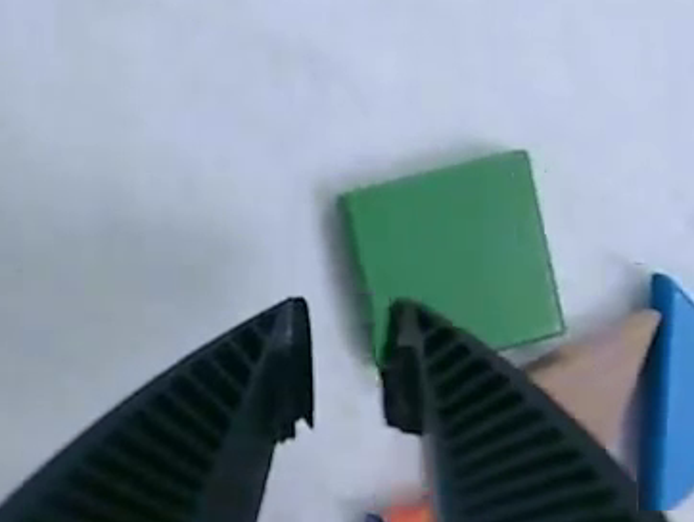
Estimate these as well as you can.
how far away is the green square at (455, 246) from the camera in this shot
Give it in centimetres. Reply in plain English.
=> The range from the camera to the green square at (455, 246) is 16.8 cm.
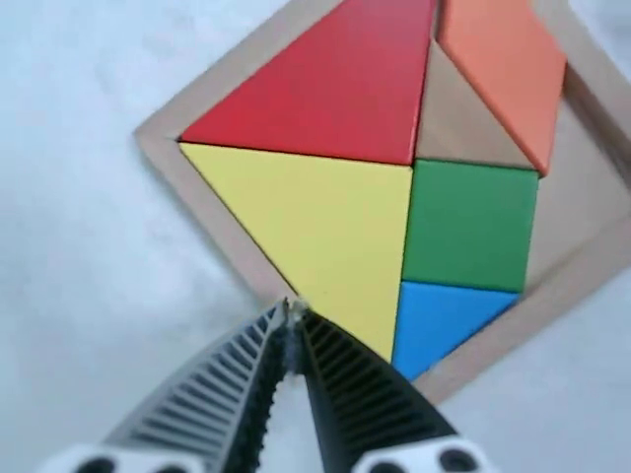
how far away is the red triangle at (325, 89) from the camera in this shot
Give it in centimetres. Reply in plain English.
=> The range from the camera to the red triangle at (325, 89) is 12.0 cm.
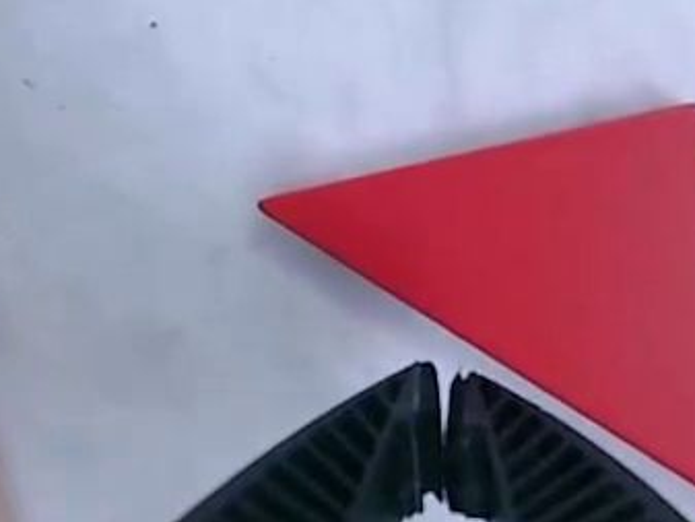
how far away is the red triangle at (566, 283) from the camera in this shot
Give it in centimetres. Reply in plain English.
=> The range from the camera to the red triangle at (566, 283) is 14.9 cm.
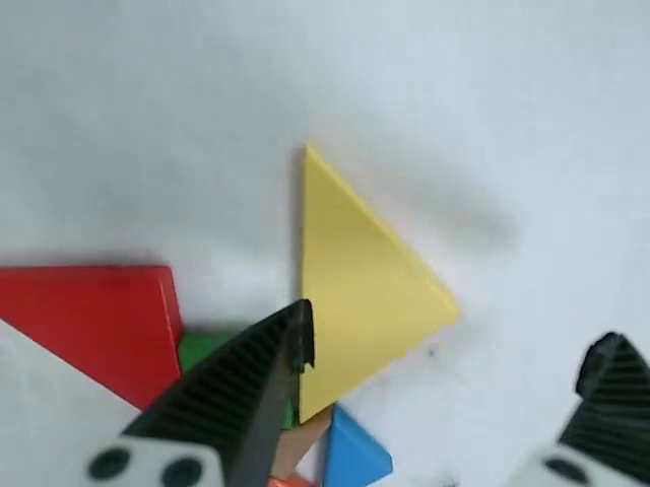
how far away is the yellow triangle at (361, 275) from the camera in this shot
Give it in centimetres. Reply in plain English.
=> The range from the camera to the yellow triangle at (361, 275) is 14.6 cm.
